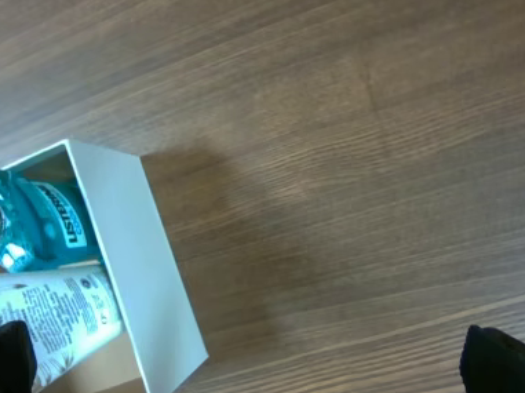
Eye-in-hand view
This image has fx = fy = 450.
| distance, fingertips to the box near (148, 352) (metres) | 0.221 |
